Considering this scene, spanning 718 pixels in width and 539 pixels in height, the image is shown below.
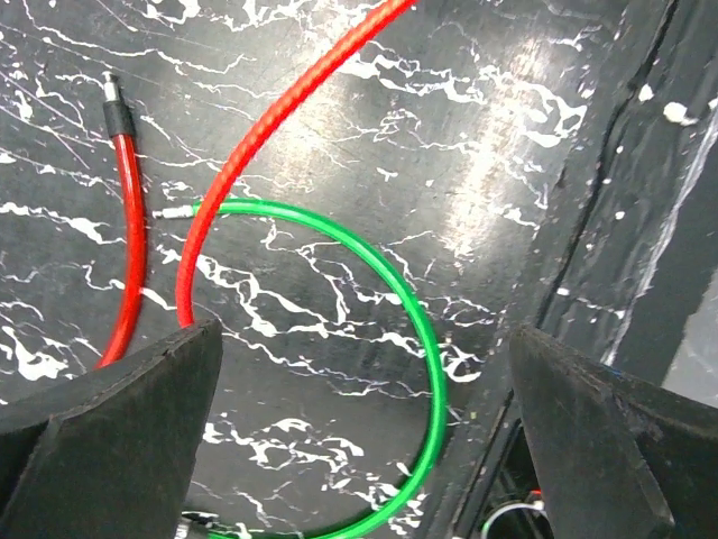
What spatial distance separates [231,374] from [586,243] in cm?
31.6

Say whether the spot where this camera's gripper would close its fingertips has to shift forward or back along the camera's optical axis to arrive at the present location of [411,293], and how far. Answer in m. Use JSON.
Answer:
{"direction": "forward", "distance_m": 0.246}

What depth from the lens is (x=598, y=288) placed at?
0.402 meters

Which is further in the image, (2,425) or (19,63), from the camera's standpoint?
(19,63)

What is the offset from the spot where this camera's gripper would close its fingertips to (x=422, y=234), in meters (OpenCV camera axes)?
(0.051, -0.048, 0.245)

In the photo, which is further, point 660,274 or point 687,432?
point 660,274

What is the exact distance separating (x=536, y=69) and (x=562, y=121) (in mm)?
46

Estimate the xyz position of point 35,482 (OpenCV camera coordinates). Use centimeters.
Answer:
(-4.6, 3.0, 6.8)

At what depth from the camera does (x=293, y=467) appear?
423 mm

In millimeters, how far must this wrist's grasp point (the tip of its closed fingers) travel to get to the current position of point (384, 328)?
258

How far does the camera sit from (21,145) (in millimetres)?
384

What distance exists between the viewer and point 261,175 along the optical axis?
1.270 ft

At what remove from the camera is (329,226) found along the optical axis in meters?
0.384

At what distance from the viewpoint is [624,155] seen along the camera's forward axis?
0.388 m

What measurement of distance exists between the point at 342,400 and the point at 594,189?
273 mm

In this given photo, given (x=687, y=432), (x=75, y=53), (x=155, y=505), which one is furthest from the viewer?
(x=75, y=53)

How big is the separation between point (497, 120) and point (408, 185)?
8.6cm

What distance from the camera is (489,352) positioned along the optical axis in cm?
40.8

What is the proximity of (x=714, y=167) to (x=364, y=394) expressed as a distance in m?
0.343

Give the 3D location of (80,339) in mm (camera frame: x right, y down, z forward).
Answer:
(-232, 58, 406)

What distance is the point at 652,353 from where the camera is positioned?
1.333 feet

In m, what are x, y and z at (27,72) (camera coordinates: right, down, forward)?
(-0.255, -0.151, 0.376)

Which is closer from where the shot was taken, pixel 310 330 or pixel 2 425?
pixel 2 425

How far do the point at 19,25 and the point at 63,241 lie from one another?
0.166 metres

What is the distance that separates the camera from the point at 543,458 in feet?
0.392

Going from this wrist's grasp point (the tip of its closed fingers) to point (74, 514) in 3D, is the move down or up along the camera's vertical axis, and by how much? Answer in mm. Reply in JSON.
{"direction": "down", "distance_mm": 20}

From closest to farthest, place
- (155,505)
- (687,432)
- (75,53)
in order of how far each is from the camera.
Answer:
(687,432), (155,505), (75,53)
